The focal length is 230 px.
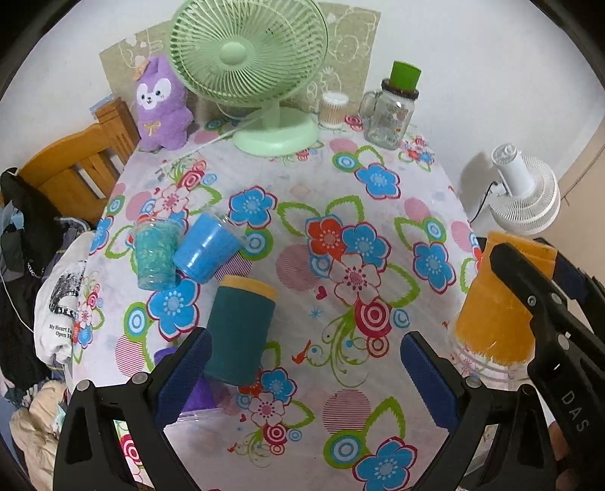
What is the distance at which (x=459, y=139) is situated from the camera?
522mm

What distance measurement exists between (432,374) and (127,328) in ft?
1.145

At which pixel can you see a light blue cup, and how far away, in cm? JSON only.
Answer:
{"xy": [208, 247], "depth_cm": 24.7}

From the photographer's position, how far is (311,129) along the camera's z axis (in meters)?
0.407

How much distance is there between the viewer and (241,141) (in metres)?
0.392

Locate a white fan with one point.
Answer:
(525, 192)

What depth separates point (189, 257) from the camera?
242 millimetres

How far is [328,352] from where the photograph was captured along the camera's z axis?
10.11 inches

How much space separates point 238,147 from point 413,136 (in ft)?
1.320

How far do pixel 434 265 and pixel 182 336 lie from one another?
36.4cm

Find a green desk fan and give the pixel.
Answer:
[249, 64]

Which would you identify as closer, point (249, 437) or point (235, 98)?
point (249, 437)

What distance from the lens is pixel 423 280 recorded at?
0.985 feet

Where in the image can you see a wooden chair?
(76, 166)

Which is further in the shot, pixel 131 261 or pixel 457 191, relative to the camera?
pixel 457 191

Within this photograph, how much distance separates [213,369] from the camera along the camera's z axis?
195mm

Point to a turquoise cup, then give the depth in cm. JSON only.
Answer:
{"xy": [155, 257], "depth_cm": 23.8}

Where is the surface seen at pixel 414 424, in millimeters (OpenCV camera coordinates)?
(139, 204, 217)

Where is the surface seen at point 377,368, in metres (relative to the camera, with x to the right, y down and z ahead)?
(0.088, 0.126, 0.250)

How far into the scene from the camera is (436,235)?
335mm

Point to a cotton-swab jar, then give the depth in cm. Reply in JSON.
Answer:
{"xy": [333, 110], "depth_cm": 39.4}

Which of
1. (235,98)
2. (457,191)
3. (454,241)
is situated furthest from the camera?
(457,191)

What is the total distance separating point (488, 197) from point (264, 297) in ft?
2.375
